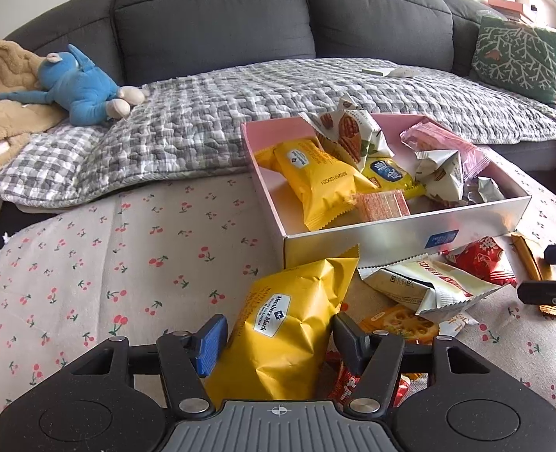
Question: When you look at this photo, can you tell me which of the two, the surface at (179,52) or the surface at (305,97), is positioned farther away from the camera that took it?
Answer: surface at (179,52)

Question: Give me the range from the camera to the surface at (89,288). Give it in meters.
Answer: 0.206

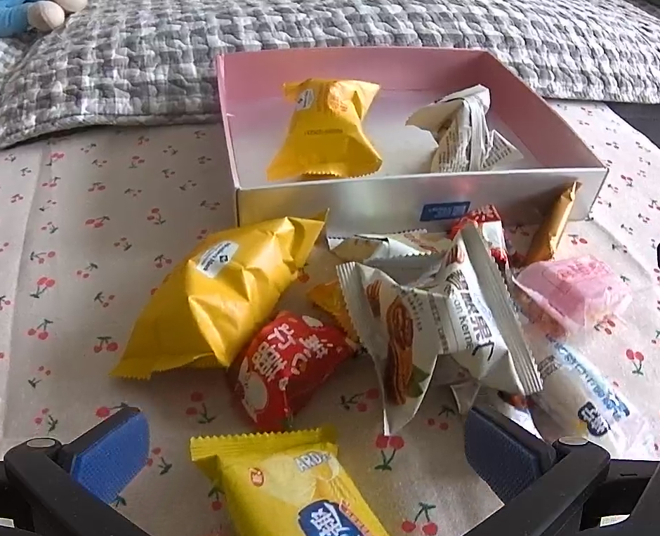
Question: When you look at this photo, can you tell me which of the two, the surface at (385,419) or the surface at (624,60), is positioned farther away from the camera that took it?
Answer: surface at (624,60)

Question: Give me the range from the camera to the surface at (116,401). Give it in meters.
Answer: 0.231

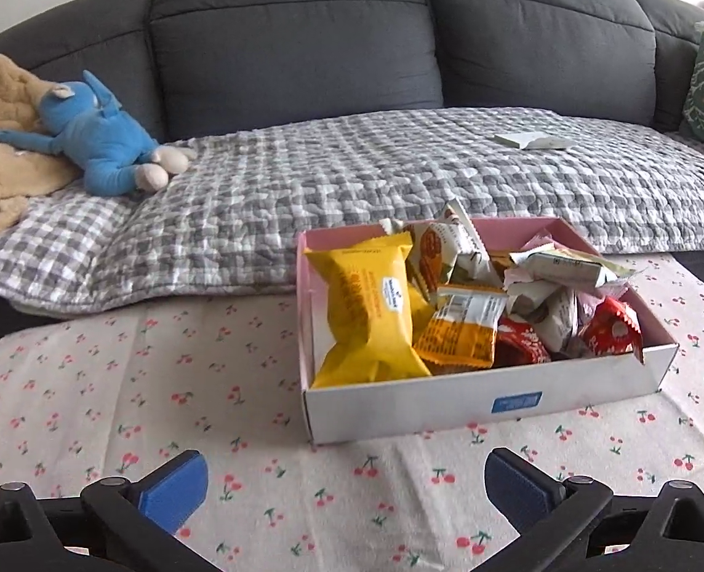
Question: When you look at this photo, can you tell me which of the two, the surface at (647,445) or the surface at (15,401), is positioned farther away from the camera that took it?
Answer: surface at (15,401)

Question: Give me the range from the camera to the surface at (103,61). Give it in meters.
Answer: 0.770

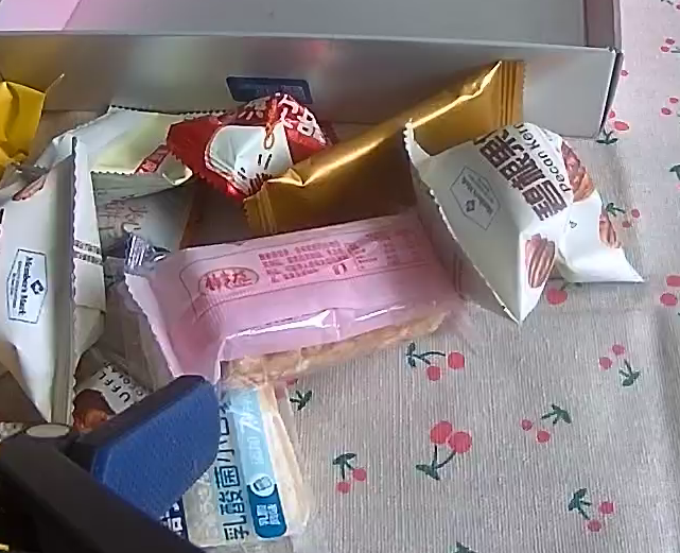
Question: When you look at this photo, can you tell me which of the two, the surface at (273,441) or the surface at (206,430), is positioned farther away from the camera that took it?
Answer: surface at (273,441)

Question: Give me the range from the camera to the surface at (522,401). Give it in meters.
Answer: 0.226

